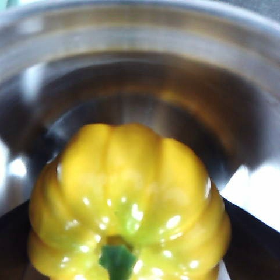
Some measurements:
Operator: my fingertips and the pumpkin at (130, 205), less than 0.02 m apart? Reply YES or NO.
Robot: NO
